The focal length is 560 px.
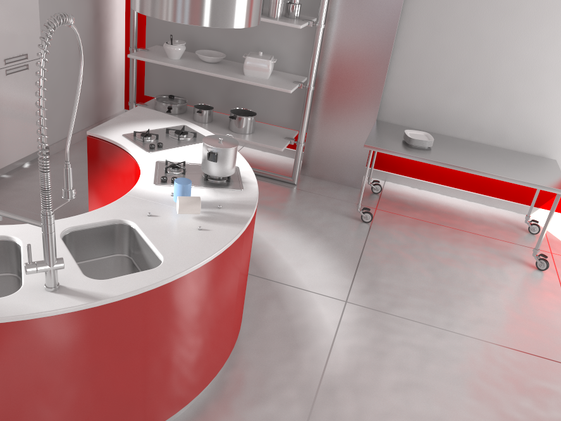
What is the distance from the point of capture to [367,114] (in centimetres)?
499

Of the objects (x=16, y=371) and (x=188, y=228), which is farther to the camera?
(x=188, y=228)

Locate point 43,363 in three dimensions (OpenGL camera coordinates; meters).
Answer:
(-0.83, -0.53, -1.96)

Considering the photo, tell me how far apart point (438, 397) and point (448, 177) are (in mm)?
2835

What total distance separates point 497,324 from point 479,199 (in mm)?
1968

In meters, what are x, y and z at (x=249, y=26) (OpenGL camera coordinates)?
(-0.15, 0.89, -2.71)

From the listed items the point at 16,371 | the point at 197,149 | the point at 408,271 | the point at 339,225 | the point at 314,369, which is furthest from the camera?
the point at 339,225

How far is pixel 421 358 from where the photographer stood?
3268 millimetres

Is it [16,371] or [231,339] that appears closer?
[16,371]

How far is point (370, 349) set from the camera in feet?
10.7

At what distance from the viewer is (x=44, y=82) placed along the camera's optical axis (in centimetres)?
471

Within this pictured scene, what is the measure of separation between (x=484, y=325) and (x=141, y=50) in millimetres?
3653

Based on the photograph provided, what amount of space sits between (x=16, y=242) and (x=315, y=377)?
1.65 metres

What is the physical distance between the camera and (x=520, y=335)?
3.60 meters

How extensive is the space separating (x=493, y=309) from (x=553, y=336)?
1.31ft

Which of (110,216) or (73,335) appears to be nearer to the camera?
(73,335)

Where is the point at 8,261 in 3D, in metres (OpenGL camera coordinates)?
(-1.10, -0.21, -2.29)

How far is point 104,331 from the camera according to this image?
6.66ft

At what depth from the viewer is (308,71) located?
16.6ft

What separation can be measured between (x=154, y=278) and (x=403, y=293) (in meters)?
2.19

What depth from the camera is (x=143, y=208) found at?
2583 millimetres

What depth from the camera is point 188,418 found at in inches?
105

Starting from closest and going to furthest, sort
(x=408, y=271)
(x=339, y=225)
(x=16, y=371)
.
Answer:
(x=16, y=371) → (x=408, y=271) → (x=339, y=225)
